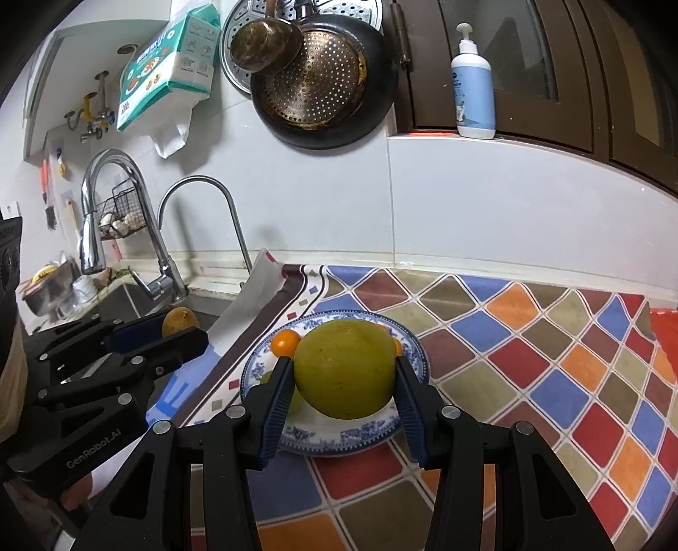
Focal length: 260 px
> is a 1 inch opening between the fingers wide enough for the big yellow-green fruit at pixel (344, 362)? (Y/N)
N
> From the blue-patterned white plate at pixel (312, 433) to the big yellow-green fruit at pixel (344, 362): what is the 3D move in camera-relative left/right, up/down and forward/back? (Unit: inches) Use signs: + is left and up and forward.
-1.2, 4.3, -4.9
